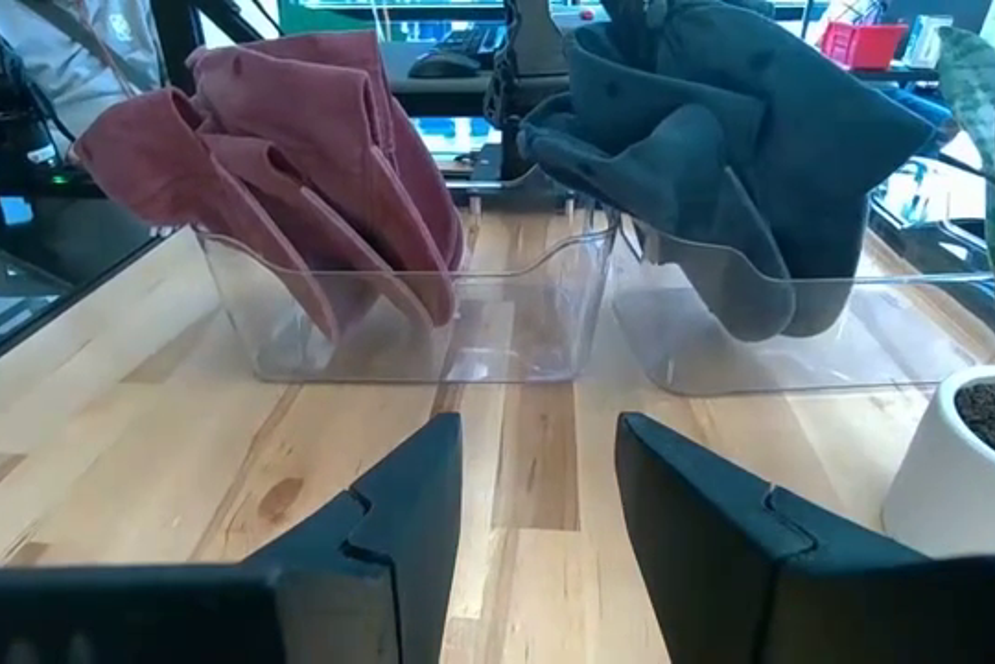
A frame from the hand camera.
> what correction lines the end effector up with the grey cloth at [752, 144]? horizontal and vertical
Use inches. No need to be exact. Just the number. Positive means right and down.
5, -2
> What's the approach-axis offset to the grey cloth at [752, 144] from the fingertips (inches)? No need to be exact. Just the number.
9
